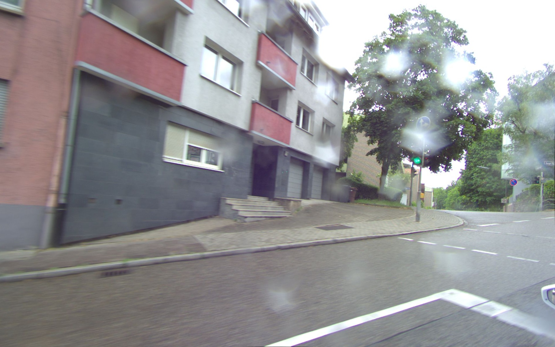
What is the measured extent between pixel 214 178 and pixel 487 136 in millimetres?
61735

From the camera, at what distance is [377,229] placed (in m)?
9.33

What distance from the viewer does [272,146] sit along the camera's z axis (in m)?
13.4

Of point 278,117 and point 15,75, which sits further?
point 278,117

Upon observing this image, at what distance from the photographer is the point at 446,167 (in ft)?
70.8

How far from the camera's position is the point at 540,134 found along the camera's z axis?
31133mm

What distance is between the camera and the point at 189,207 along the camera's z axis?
9.21m

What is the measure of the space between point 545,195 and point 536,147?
27.8 feet

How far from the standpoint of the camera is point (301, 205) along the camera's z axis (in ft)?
44.1

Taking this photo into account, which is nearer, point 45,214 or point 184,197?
point 45,214

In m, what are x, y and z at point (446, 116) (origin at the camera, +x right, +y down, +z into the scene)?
(10.55, -3.57, 18.01)

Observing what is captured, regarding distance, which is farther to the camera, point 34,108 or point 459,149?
point 459,149

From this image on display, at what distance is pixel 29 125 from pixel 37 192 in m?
1.40

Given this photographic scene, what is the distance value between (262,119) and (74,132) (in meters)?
6.54

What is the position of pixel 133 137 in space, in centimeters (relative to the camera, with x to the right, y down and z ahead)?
(-388, -96, 754)

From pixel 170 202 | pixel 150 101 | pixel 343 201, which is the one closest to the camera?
pixel 150 101

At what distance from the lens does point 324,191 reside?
18.1 meters

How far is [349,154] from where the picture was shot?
1493 inches

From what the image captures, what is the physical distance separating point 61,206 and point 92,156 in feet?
4.11

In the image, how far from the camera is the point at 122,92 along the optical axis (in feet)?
24.0

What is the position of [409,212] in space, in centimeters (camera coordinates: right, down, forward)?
(625, 172, 1370)

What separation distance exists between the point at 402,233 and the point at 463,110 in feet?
36.2

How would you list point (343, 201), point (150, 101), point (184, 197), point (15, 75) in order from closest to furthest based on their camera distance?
point (15, 75)
point (150, 101)
point (184, 197)
point (343, 201)
